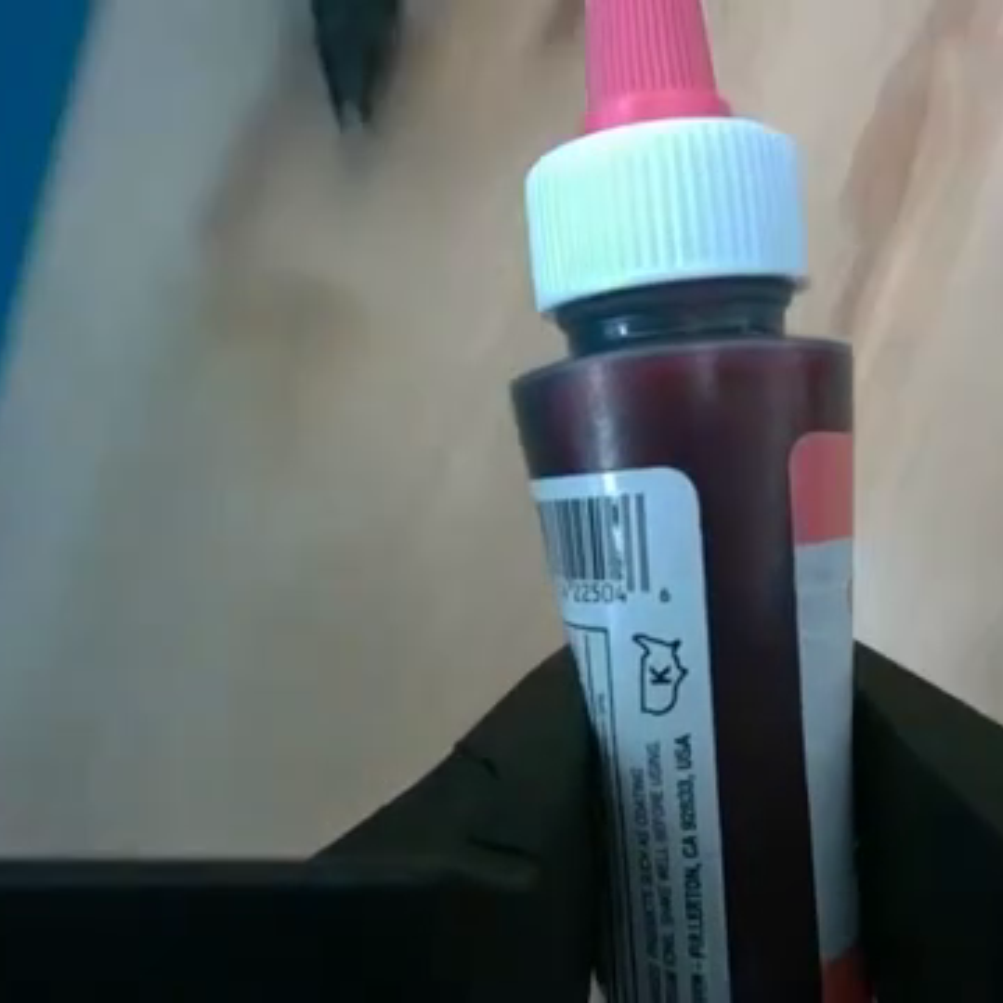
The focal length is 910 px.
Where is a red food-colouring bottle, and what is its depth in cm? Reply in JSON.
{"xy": [689, 422], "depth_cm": 7.4}
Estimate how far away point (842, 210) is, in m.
0.16
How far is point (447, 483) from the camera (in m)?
0.16
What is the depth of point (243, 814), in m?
0.15
